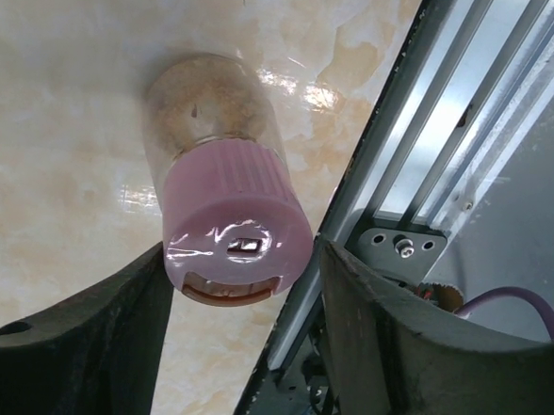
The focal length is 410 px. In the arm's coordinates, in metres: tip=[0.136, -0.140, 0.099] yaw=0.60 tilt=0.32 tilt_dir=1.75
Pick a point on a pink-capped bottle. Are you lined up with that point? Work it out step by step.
Pink-capped bottle: at (236, 231)
Where the gripper would land: (247, 247)
Gap right in the image ~ -0.005 m
Gap up in the image ~ 0.024 m
Image right, in the arm's axes = (cos(yaw), sin(yaw)) = (cos(0.60), sin(0.60)) = (0.825, 0.565)
Image up, in the arm's axes = (-sin(yaw), cos(yaw)) = (-0.565, 0.825)
Move = gap right * image right + gap up * image up = -0.005 * (0.825, 0.565) + 0.024 * (-0.565, 0.825) = (-0.018, 0.017) m
New position = tip + move = (0.136, -0.140) + (-0.018, 0.017) = (0.118, -0.123) m
Length of the move = sqrt((-0.018)**2 + 0.017**2) = 0.025 m
Lined up (within 0.02 m)? 0.025 >= 0.02, so no
